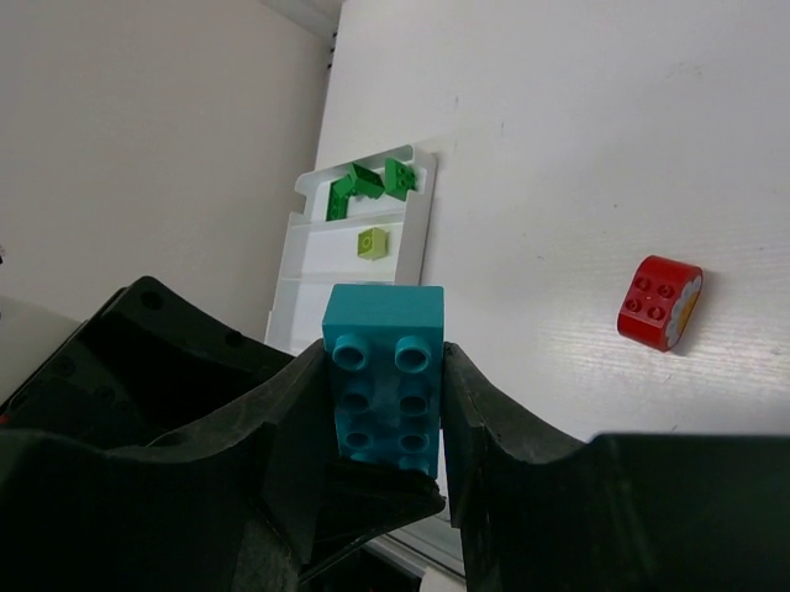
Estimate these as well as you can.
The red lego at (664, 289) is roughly 46 millimetres across.
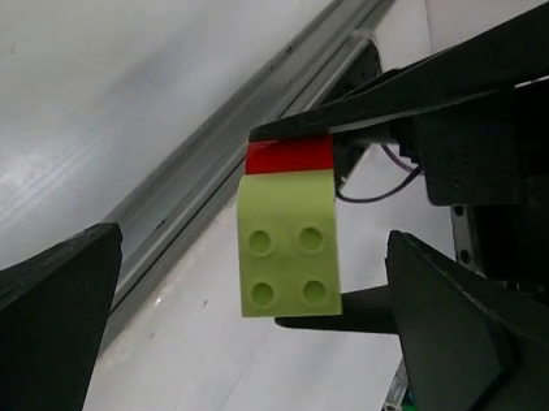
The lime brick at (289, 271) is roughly 32 millimetres across.
